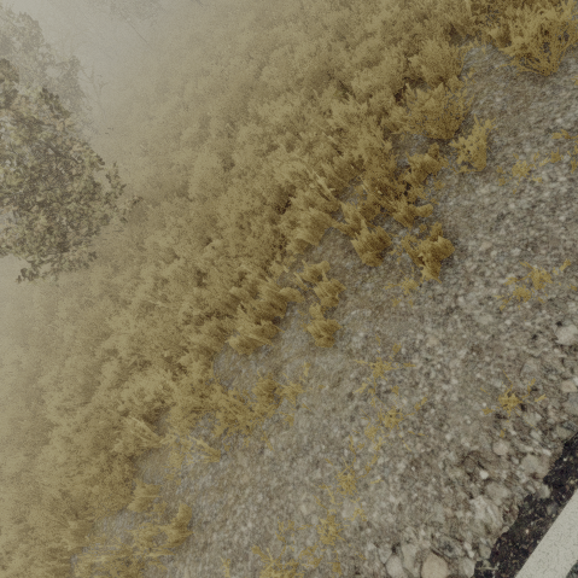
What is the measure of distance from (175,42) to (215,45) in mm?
5024

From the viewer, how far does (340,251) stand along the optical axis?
4.52m

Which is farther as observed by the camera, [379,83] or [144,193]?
[144,193]

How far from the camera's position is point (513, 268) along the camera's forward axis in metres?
3.17

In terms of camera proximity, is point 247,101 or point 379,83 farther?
point 247,101

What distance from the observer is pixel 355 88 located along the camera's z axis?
580cm

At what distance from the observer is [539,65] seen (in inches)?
146

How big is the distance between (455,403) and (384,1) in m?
6.45

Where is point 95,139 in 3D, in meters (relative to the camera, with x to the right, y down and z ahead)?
(-8.45, -6.59, 16.81)

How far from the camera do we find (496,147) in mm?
3831

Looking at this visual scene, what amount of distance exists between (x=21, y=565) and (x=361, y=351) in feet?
16.2

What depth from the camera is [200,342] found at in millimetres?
5086

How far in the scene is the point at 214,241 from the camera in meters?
6.15

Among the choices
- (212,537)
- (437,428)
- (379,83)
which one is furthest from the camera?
(379,83)

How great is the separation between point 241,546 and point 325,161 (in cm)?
455

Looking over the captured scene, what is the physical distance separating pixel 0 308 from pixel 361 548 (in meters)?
14.2

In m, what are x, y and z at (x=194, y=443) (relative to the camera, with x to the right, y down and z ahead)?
(-1.07, 1.76, 4.54)

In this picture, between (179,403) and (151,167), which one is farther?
(151,167)

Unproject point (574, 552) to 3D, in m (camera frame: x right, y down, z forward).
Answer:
(1.54, 1.41, 2.12)

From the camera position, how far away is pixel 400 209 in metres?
3.88

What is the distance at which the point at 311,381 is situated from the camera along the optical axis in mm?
3912

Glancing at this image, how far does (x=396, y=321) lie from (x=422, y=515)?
155 cm

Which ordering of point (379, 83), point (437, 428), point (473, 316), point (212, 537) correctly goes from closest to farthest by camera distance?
1. point (437, 428)
2. point (473, 316)
3. point (212, 537)
4. point (379, 83)
